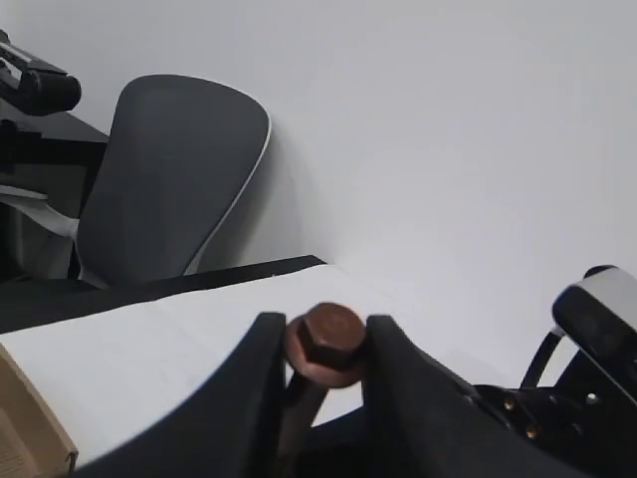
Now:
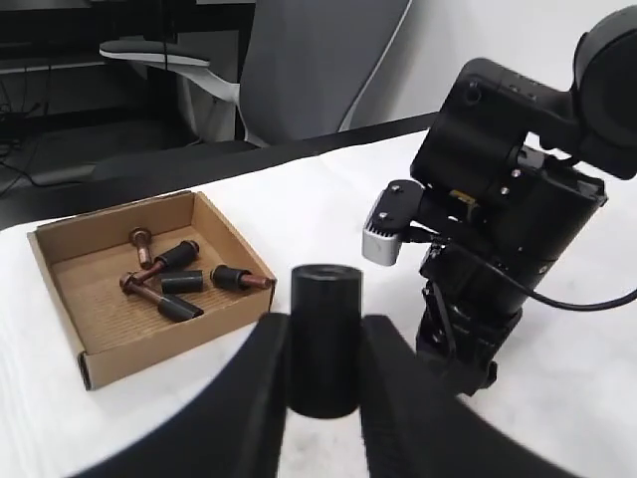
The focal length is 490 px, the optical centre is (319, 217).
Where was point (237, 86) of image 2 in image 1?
[76, 221]
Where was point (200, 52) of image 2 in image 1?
[39, 184]
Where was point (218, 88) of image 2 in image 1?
[54, 222]
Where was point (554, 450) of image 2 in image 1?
out of view
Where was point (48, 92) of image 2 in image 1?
out of view
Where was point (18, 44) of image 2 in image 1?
out of view
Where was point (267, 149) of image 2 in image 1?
[99, 292]
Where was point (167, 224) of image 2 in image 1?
out of view
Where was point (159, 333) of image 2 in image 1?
out of view
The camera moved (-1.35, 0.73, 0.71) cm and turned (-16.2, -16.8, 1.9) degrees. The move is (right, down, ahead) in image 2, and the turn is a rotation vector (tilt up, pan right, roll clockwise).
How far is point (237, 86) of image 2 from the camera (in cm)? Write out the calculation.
In image 1: (76, 221)
Lens distortion: small
Without the rotation = (76, 221) rotated by (16.2, 16.8, -1.9) degrees = (230, 90)
Parallax in x = 230 − 237 = -7 px, too small to triangulate
Estimated depth ≈ 129.6 cm
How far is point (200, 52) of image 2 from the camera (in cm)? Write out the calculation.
In image 1: (39, 184)
Lens distortion: small
Without the rotation = (39, 184) rotated by (16.2, 16.8, -1.9) degrees = (194, 56)
Parallax in x = 194 − 200 = -6 px, too small to triangulate
Estimated depth ≈ 126.0 cm
